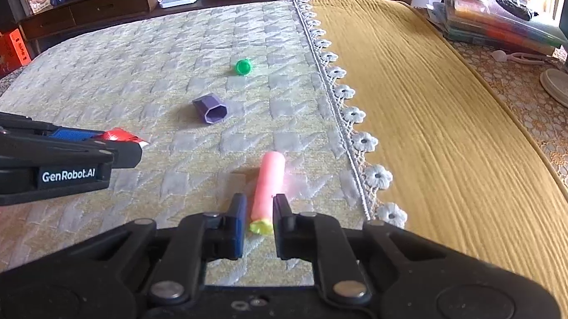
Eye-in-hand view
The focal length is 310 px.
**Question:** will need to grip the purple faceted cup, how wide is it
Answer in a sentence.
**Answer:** The true width of the purple faceted cup is 0.023 meters.

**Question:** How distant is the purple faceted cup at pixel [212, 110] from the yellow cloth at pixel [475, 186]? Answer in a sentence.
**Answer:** The yellow cloth at pixel [475, 186] and the purple faceted cup at pixel [212, 110] are 0.226 meters apart.

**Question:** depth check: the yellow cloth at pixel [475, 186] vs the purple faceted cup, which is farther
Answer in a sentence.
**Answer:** Of the yellow cloth at pixel [475, 186] and the purple faceted cup, the one farther from the camera is the purple faceted cup.

